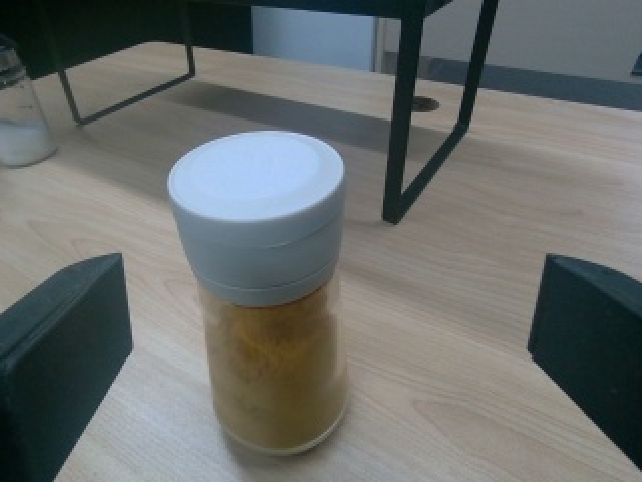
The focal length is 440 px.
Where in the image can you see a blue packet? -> Not in this picture.
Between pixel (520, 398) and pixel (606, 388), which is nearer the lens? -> pixel (606, 388)
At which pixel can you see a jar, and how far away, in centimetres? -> (267, 302), 17.1 centimeters
